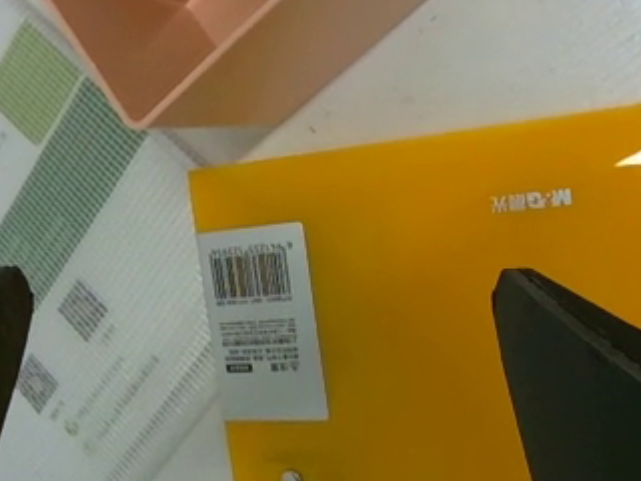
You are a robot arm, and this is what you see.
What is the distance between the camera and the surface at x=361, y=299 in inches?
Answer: The surface at x=361, y=299 sits about 10.5in away.
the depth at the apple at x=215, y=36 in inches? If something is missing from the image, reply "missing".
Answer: missing
